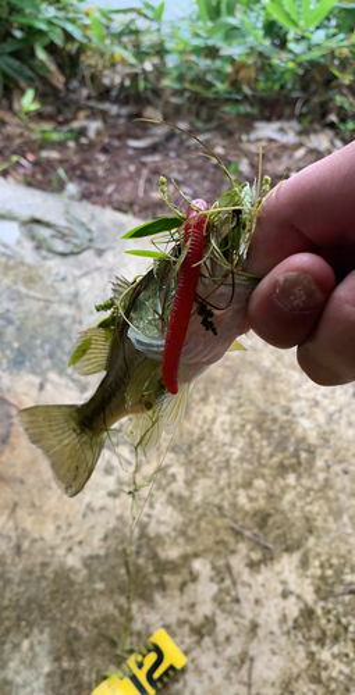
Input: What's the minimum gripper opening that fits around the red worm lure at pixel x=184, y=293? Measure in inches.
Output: 0.2 in.
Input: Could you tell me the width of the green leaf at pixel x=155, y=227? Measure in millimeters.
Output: 4 mm.
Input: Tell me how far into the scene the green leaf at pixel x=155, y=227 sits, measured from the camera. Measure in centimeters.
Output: 16.8 cm.
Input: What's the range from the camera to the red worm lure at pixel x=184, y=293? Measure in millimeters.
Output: 160 mm.
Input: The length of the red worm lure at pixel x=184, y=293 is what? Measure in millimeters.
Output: 59 mm.
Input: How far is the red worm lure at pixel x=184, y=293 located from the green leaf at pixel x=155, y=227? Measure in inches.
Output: 1.0 in.
